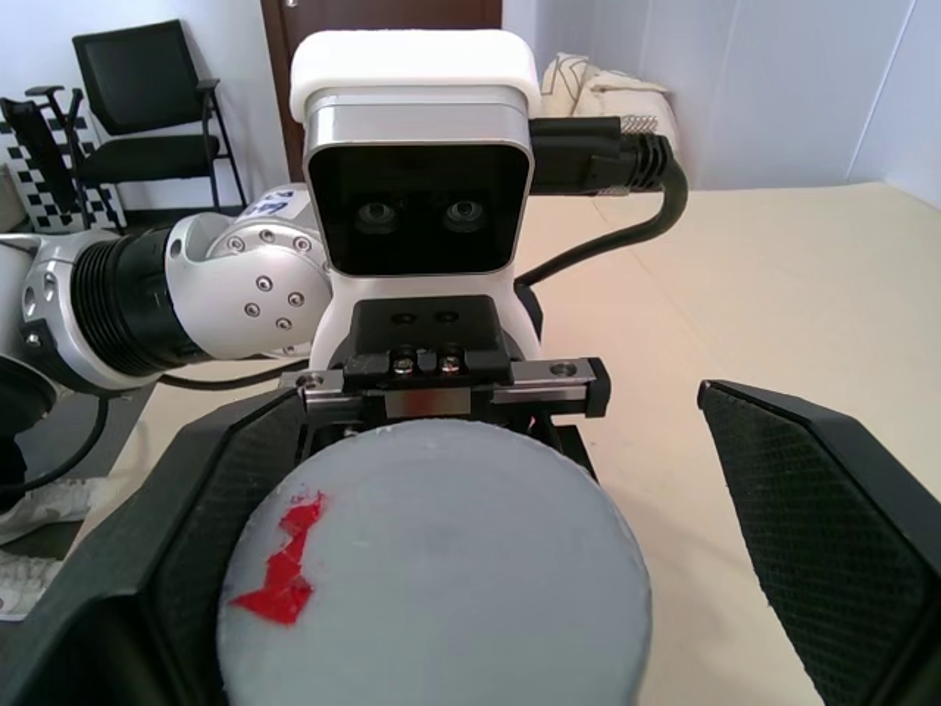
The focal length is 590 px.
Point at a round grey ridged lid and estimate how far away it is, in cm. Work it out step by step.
Pixel: (475, 574)
Edge pixels: (231, 563), (643, 563)
Size in pixels = 643 - 231 = 412 px
Physical size ≈ 4.9 cm
Distance from the camera = focal length × physical size / size in pixels = 590 × 4.9 / 412 = 7.0 cm
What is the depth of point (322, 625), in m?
0.063
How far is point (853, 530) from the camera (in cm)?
6.5
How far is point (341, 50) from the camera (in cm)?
10.1
